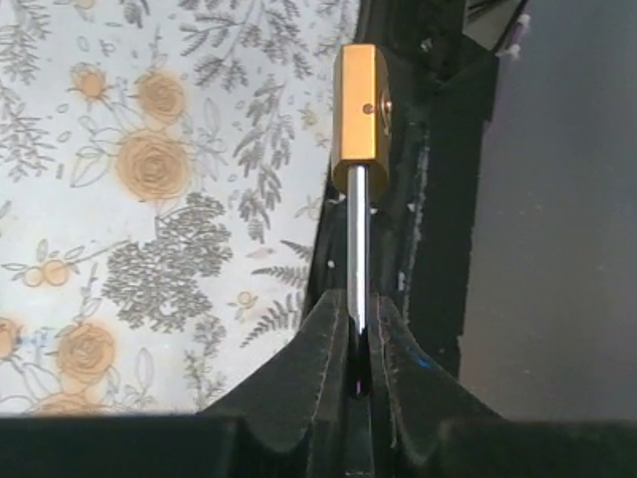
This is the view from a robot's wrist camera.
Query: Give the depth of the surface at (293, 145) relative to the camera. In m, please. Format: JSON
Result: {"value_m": 0.404}
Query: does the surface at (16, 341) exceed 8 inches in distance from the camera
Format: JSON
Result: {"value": true}
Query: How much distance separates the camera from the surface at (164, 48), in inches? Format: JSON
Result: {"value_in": 14.6}
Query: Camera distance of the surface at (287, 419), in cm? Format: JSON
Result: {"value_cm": 7.8}
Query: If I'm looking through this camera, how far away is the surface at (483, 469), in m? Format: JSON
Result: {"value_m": 0.040}
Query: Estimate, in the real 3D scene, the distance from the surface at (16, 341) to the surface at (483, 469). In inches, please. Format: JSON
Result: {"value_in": 12.2}
